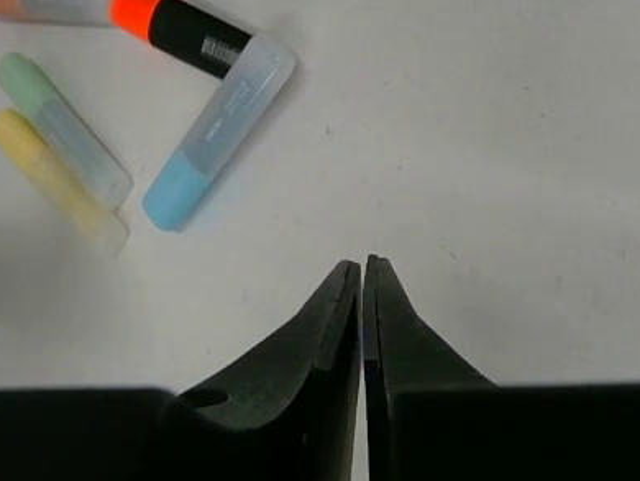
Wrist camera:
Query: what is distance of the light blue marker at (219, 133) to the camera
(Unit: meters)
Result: Approximately 0.298 m.
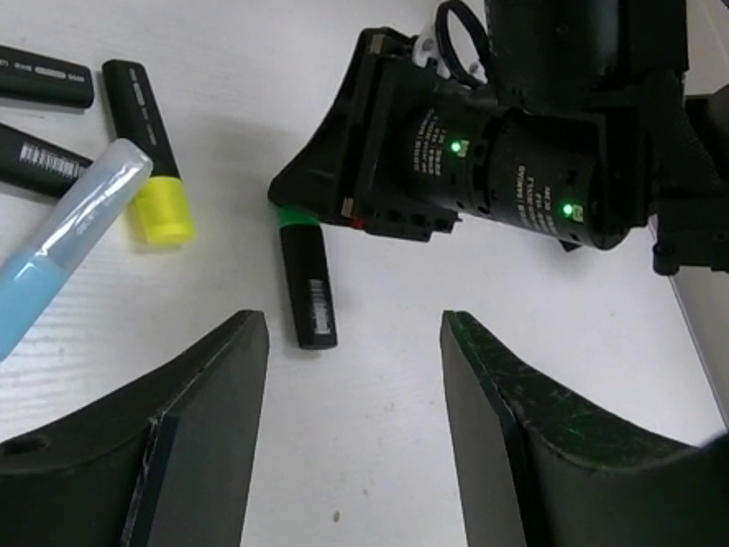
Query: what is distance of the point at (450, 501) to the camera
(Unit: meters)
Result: Approximately 0.399 m.
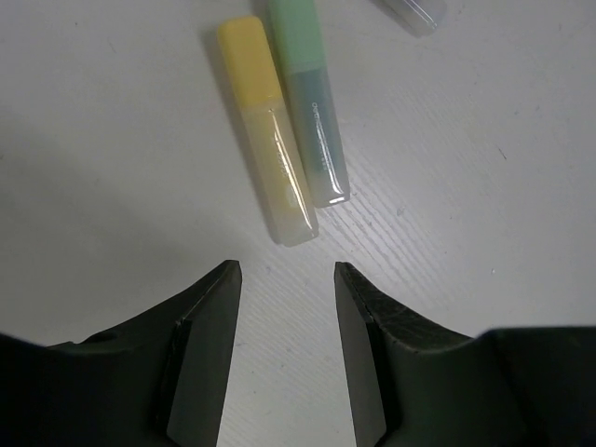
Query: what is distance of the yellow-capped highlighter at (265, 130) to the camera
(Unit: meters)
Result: Approximately 0.183 m.
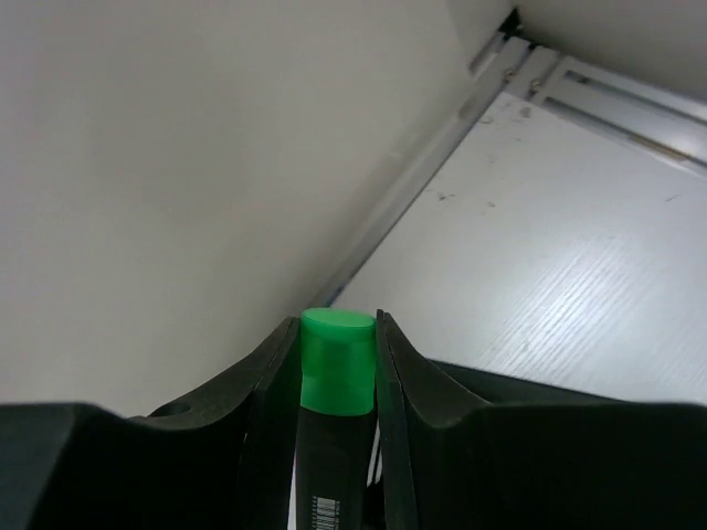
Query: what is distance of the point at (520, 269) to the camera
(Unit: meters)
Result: Approximately 0.351 m.
